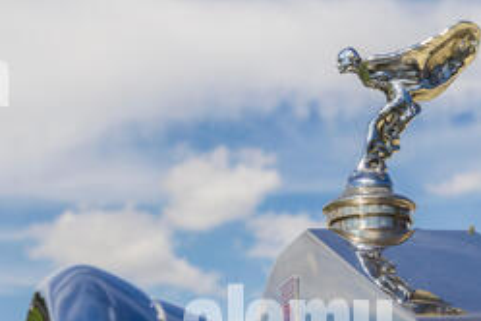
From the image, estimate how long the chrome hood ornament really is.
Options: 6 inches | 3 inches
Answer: 6 inches
